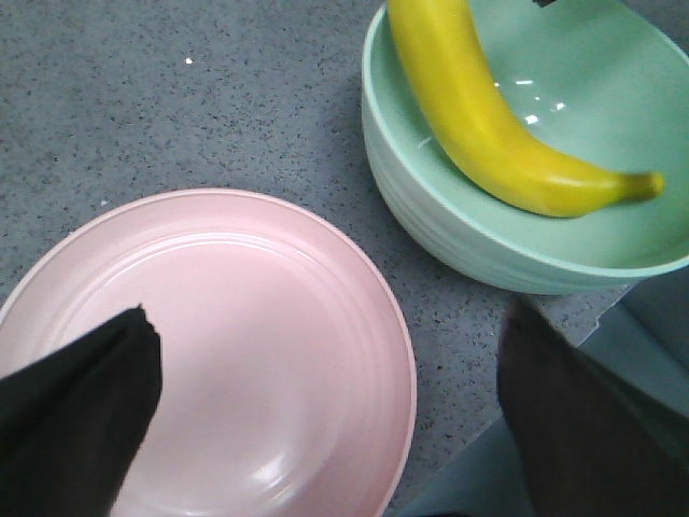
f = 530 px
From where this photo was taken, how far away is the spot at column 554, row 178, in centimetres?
~29.6cm

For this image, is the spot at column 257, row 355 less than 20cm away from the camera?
no

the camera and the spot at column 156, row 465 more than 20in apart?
no

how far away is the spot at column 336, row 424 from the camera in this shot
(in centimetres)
~26.5cm

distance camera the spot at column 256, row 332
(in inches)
~11.0in

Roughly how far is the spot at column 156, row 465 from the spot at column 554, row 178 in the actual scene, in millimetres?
~251mm

